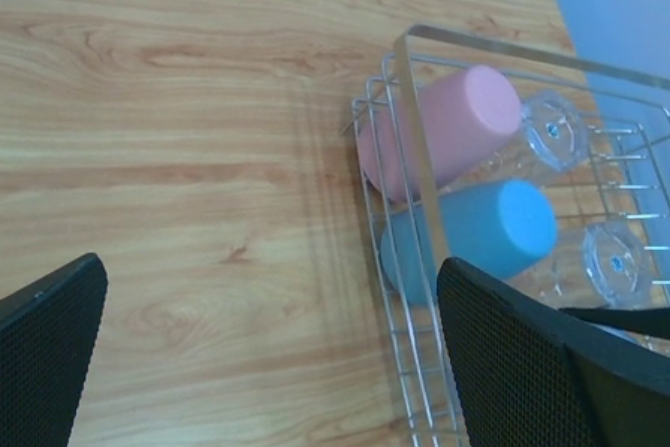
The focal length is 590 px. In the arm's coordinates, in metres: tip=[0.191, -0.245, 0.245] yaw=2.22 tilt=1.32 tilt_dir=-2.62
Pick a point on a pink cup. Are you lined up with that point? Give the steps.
Pink cup: pixel (468, 111)
Going straight down, the gripper lands at: (88, 381)
Error right in the picture ≈ 0.191 m
Error up in the picture ≈ 0.165 m
Picture right, in the arm's axes = (cos(yaw), sin(yaw)) = (cos(2.22), sin(2.22)) = (-0.605, 0.797)
Picture up, in the arm's axes = (-sin(yaw), cos(yaw)) = (-0.797, -0.605)
Move = error right * picture right + error up * picture up = 0.191 * (-0.605, 0.797) + 0.165 * (-0.797, -0.605) = (-0.247, 0.052) m
New position = tip + move = (0.191, -0.245) + (-0.247, 0.052) = (-0.056, -0.193) m
Distance to move = sqrt((-0.247)^2 + 0.052^2) = 0.252 m
Lined up (within 0.02 m)? 0.252 >= 0.02, so no
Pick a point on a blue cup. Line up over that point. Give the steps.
Blue cup: pixel (498, 223)
Going straight down, the gripper lands at: (88, 381)
Error right in the picture ≈ 0.208 m
Error up in the picture ≈ 0.092 m
Picture right, in the arm's axes = (cos(yaw), sin(yaw)) = (cos(2.22), sin(2.22)) = (-0.605, 0.797)
Picture up, in the arm's axes = (-sin(yaw), cos(yaw)) = (-0.797, -0.605)
Move = error right * picture right + error up * picture up = 0.208 * (-0.605, 0.797) + 0.092 * (-0.797, -0.605) = (-0.199, 0.110) m
New position = tip + move = (0.191, -0.245) + (-0.199, 0.110) = (-0.008, -0.135) m
Distance to move = sqrt((-0.199)^2 + 0.110^2) = 0.227 m
Lined up already (within 0.02 m)? 0.227 >= 0.02, so no
